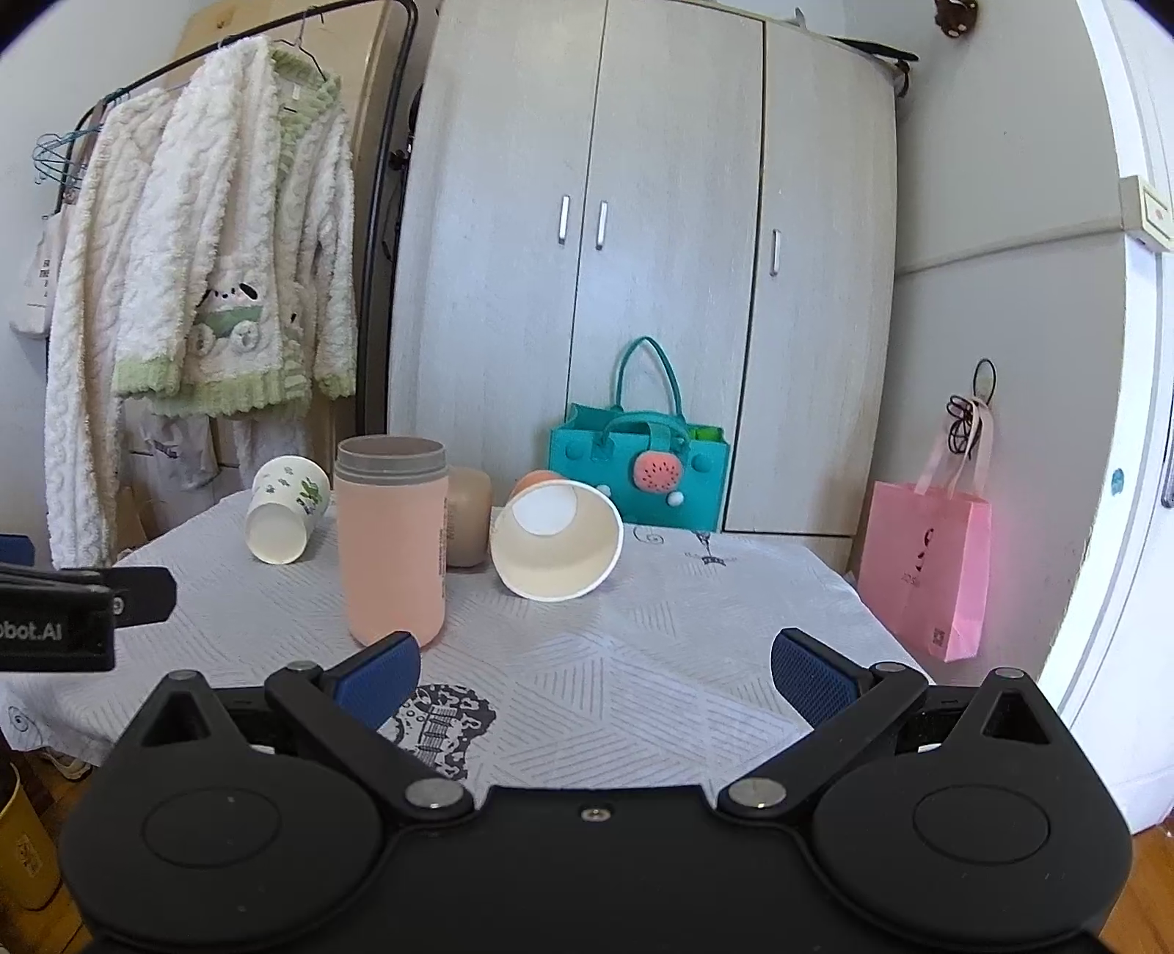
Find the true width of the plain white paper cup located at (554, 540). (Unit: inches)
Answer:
Just about 3.4 in.
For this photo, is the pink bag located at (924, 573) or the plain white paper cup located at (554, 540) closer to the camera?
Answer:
That would be the plain white paper cup.
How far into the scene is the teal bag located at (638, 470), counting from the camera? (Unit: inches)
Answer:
The teal bag located at (638, 470) sits about 32.6 in away.
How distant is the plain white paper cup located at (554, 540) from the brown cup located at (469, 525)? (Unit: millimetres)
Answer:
Best guess: 58 mm.
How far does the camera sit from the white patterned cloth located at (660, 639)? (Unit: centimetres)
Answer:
Looks like 32.5 cm.
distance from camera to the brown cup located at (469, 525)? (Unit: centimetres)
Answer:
Somewhere near 36.6 cm.
